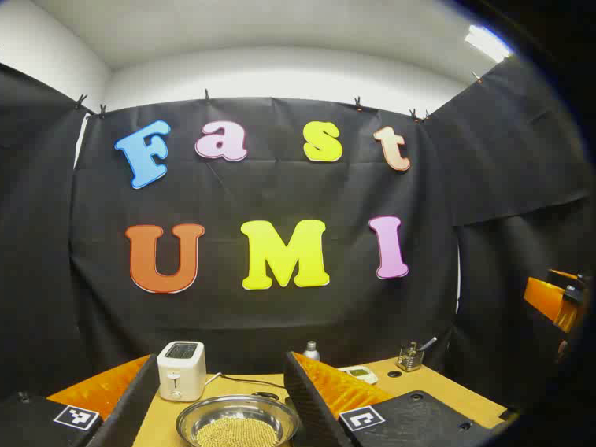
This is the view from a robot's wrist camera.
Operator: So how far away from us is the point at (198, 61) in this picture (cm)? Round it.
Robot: The camera is 138 centimeters from the point at (198, 61).
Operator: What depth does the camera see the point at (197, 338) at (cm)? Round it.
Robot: The camera is 77 centimeters from the point at (197, 338).
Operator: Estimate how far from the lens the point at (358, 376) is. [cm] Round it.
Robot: Estimated at 64 centimeters.
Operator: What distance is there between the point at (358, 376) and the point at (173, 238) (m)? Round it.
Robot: About 0.84 meters apart.
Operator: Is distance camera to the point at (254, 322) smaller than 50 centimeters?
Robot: no
